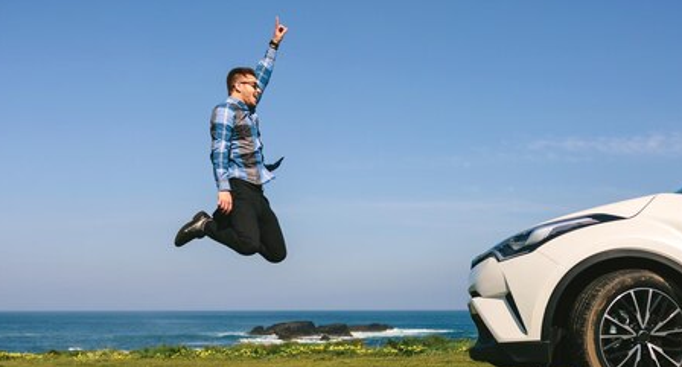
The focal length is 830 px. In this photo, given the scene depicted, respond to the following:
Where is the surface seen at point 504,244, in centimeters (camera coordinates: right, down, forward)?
(132, 49, 661)

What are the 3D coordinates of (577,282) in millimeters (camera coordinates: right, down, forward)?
(1794, 750, 6172)

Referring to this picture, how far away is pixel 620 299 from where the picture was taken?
19.5 feet

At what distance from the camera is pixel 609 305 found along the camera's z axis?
5.93 meters

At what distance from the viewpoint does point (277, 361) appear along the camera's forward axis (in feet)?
47.8

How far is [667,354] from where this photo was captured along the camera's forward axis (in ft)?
19.6

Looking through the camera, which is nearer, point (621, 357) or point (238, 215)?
point (621, 357)

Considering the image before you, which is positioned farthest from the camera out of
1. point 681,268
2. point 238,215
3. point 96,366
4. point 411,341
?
point 411,341

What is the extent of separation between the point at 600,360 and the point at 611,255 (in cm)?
77

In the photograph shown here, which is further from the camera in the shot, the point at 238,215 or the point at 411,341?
the point at 411,341

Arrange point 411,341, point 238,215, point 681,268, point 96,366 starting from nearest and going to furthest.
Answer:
1. point 681,268
2. point 238,215
3. point 96,366
4. point 411,341

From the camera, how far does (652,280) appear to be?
5922 millimetres

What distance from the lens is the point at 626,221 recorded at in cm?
608

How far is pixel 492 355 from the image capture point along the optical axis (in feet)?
21.1

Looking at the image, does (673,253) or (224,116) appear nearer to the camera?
(673,253)

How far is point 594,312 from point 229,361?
1020cm

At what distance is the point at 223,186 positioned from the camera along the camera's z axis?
7.78 m

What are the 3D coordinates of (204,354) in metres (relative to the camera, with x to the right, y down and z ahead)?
(-2.86, 3.59, 17.54)

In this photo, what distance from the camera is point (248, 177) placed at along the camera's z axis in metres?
7.98

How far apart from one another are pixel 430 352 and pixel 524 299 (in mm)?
9731

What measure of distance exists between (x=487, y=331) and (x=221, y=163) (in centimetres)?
296

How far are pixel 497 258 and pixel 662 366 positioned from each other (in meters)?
1.46

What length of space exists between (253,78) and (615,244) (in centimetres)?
392
